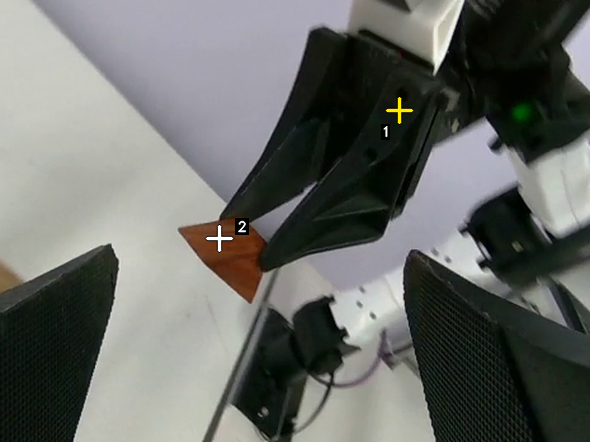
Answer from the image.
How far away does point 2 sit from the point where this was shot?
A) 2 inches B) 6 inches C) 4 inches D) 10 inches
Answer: D) 10 inches
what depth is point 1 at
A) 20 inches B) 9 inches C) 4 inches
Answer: B) 9 inches
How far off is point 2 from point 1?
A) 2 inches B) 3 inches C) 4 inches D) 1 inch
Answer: C) 4 inches
